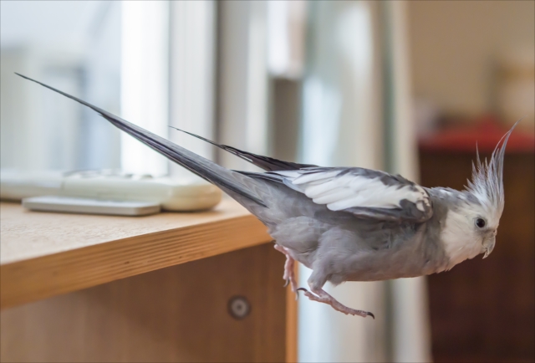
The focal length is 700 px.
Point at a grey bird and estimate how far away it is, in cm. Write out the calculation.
Pixel: (353, 215)
Opposite edges: (18, 74), (493, 242)
Size in the image = √((493 - 18)² + (242 - 74)²) = 504 px
Real size ≈ 31.0 cm
Depth = focal length · real size / size in the image = 700 · 31.0 / 504 = 43.1 cm
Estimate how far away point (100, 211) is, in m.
0.563
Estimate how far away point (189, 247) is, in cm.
48.7
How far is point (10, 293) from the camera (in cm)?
36.8
